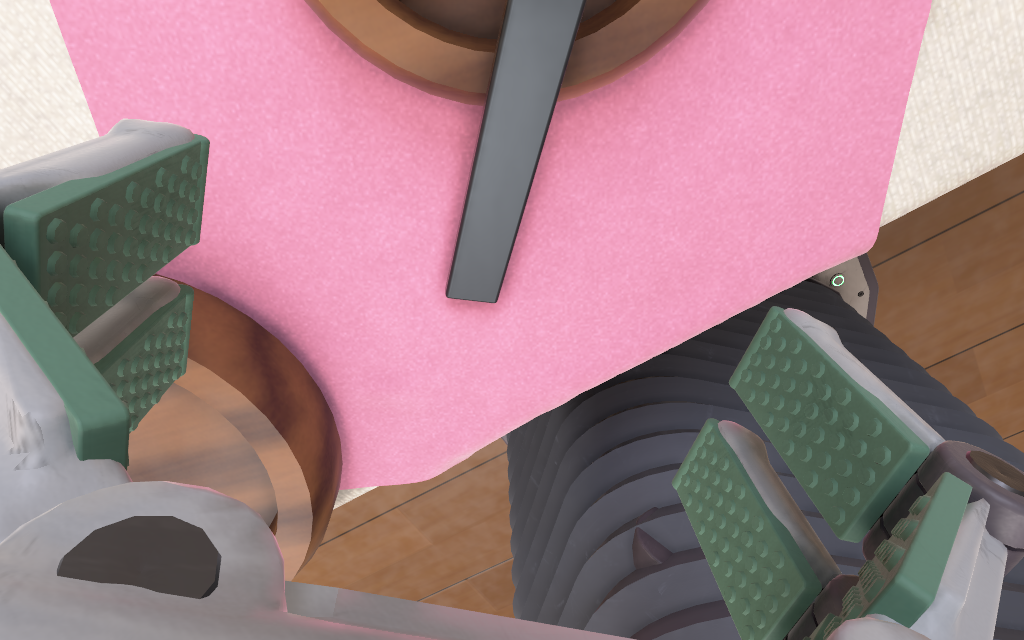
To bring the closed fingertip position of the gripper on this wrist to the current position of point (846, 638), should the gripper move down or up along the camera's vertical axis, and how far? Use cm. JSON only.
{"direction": "down", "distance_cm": 2.2}

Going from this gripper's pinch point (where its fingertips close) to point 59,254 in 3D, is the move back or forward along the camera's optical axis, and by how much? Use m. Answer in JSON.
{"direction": "back", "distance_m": 0.057}

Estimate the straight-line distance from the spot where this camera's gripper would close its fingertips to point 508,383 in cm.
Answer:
19.1

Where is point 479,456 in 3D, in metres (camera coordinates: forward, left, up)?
(1.303, 0.069, -0.290)

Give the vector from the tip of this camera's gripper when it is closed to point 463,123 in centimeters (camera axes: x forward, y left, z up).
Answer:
(12.9, 1.3, 8.6)

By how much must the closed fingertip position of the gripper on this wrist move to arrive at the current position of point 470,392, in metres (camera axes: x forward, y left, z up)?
(0.192, 0.015, -0.034)

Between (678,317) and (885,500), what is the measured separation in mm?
214

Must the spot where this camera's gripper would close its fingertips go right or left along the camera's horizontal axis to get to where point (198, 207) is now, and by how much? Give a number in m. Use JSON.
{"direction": "left", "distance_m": 0.049}

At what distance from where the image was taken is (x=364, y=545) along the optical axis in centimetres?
141.4

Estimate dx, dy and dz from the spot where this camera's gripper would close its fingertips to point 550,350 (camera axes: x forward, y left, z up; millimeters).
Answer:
(182, -27, -12)

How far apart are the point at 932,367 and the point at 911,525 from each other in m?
1.414

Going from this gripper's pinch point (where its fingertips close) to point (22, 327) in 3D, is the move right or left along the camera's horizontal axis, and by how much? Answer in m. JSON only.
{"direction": "left", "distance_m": 0.034}

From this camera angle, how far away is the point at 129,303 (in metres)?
0.108

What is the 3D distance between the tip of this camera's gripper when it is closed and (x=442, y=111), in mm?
157

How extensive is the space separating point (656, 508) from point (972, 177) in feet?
0.812

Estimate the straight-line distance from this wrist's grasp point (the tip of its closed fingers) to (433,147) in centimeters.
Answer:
15.6

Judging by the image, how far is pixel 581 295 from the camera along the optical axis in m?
0.297

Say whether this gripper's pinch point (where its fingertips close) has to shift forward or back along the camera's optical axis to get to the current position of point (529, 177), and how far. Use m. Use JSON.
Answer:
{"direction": "forward", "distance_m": 0.112}

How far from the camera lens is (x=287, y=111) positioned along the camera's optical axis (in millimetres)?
253

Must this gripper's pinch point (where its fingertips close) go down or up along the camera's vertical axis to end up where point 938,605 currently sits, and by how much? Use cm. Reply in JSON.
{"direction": "down", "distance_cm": 2.5}
